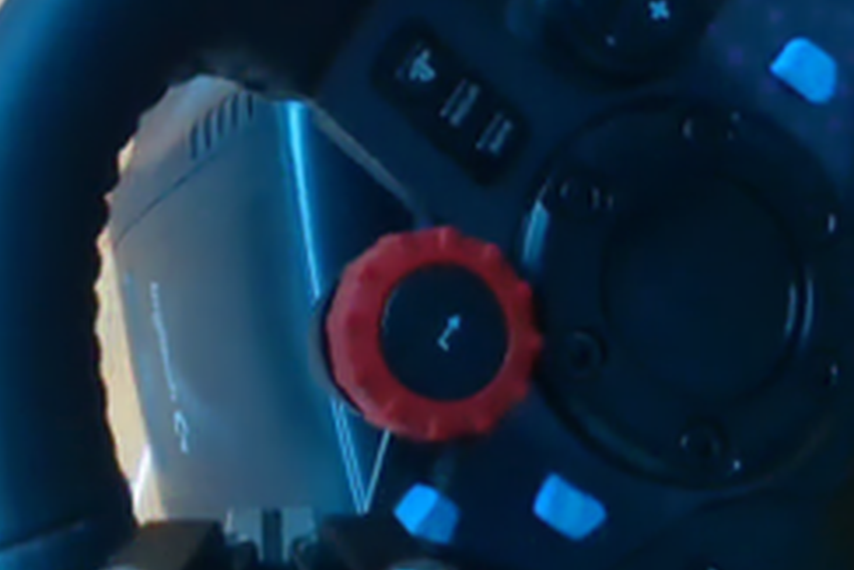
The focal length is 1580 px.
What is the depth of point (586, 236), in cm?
27.0
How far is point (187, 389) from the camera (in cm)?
40.3
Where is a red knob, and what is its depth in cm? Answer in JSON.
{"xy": [432, 312], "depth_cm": 26.0}
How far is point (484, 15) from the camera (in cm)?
26.9
